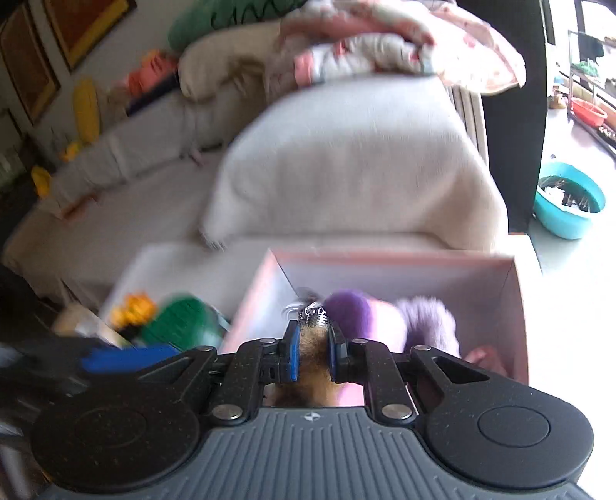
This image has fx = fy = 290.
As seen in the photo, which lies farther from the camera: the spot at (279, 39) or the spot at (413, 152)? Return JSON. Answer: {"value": "spot at (279, 39)"}
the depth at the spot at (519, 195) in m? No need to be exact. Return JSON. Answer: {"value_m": 0.76}
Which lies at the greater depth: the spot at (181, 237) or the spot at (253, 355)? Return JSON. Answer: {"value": "spot at (181, 237)"}
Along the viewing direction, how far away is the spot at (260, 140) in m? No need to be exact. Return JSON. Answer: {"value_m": 0.27}
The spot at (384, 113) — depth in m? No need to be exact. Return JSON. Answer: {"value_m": 0.23}
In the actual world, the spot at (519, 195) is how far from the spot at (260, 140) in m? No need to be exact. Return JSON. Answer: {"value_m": 0.90}
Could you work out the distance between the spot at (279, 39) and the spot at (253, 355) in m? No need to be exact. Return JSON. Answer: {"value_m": 0.57}
